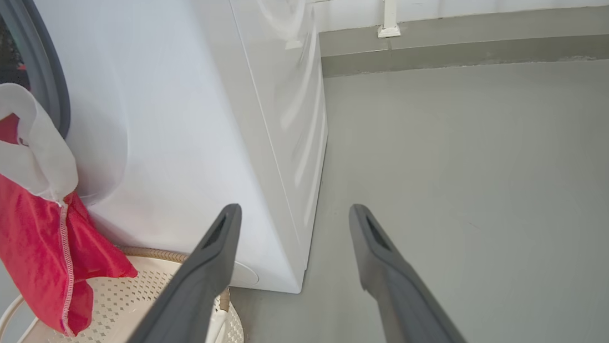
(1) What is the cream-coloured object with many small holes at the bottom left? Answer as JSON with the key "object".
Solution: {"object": "basket"}
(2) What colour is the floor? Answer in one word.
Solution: Grey
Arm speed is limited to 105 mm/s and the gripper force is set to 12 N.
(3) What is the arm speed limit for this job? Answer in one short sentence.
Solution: The arm speed limit is 105 mm/s.
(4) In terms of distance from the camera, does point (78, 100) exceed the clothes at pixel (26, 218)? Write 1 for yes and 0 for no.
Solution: 0
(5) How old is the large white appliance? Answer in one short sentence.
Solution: The photo can't show how old the appliance is.
